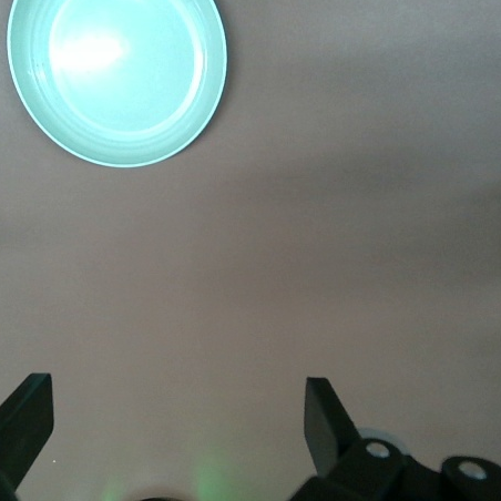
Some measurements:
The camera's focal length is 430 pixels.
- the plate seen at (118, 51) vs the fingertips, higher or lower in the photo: higher
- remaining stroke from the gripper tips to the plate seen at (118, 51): 0.26 m
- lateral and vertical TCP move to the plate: left by 0.07 m, up by 0.22 m
